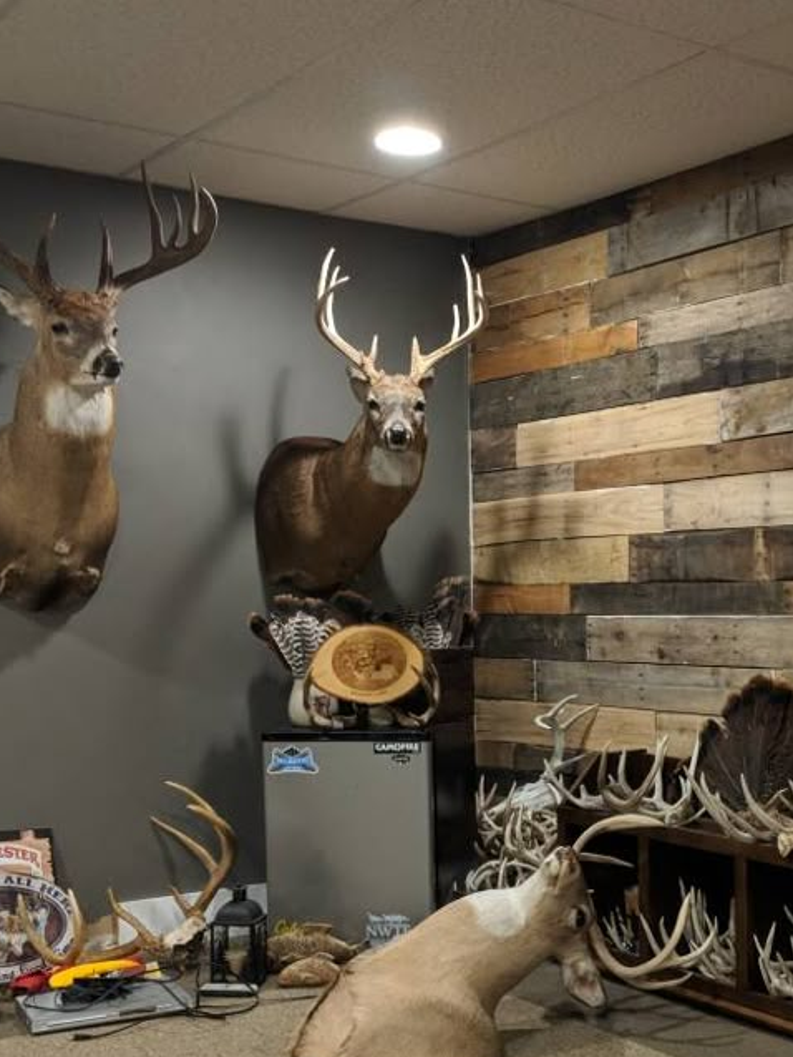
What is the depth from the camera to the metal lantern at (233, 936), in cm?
440.6
